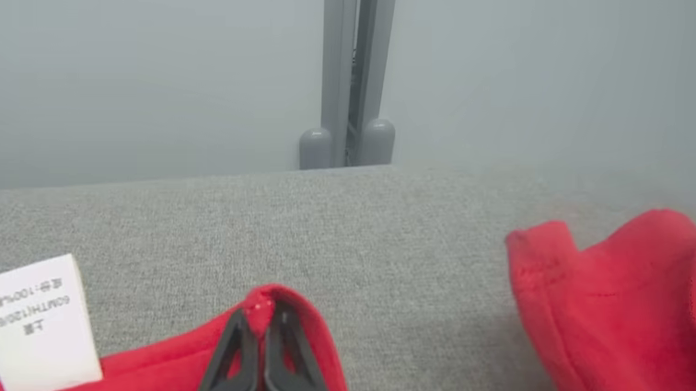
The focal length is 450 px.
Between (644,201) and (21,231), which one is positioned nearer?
(21,231)

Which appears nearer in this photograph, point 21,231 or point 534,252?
point 534,252

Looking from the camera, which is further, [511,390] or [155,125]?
[155,125]

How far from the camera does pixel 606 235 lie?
23.8cm

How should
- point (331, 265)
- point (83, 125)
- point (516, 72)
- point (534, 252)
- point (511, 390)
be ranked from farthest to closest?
point (516, 72) > point (83, 125) > point (331, 265) > point (511, 390) > point (534, 252)

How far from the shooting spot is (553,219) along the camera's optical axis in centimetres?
24.7

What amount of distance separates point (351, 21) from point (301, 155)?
0.495 feet

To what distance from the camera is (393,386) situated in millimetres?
156

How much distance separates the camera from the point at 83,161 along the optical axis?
0.512m

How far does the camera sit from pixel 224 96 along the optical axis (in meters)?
0.508

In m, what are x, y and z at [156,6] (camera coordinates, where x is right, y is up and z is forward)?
(-0.183, 0.182, 0.444)

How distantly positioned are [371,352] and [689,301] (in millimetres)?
91

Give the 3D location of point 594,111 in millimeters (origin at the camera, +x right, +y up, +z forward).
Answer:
(283, 93, 619)

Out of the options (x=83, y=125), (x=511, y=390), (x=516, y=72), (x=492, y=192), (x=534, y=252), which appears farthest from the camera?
(x=516, y=72)

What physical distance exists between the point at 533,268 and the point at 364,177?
0.510 feet

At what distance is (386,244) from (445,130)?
39.8 centimetres

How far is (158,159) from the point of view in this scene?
0.531 m

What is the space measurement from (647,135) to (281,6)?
0.483m

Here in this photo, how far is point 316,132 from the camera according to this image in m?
0.547

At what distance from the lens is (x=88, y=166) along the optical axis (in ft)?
1.691

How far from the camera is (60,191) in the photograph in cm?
24.9

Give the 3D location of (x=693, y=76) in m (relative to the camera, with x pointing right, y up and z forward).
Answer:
(0.384, 0.128, 0.613)

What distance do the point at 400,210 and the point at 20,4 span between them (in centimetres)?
42.3
